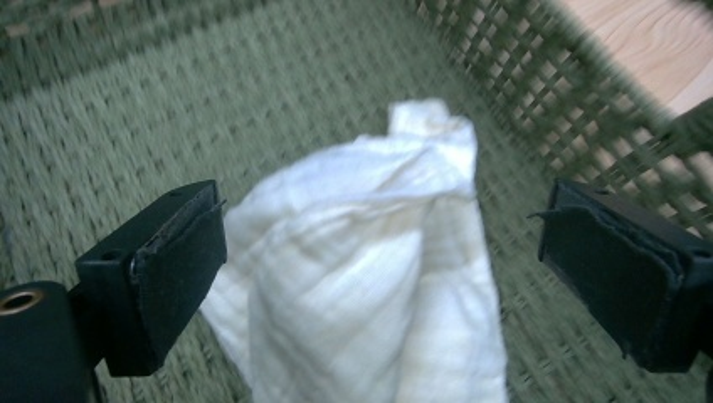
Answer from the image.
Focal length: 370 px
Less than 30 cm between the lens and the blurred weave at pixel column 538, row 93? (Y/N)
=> Y
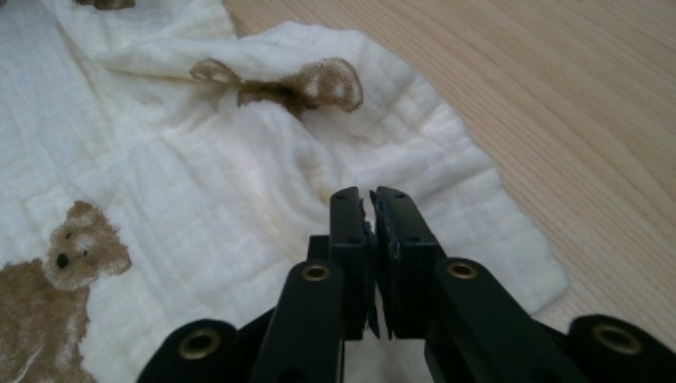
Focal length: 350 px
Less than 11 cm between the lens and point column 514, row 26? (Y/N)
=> N
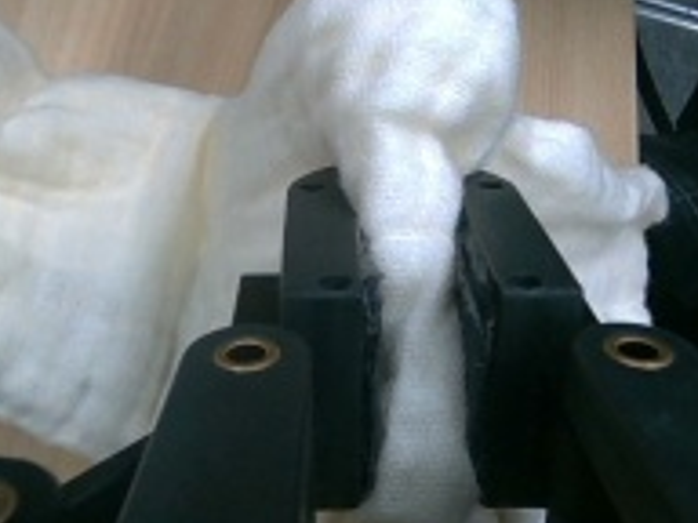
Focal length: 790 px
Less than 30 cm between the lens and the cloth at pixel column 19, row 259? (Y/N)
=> Y
